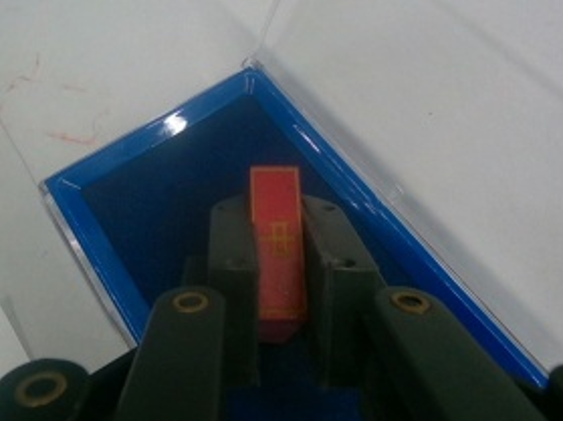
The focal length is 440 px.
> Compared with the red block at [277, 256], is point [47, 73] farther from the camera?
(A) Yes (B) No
A
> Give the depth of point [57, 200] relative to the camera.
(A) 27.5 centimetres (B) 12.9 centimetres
B
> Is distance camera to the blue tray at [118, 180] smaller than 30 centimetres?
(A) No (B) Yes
B
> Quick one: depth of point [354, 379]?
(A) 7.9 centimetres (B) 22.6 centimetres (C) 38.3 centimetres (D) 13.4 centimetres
A
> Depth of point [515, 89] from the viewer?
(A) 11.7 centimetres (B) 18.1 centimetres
B
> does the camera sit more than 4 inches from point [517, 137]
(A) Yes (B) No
A
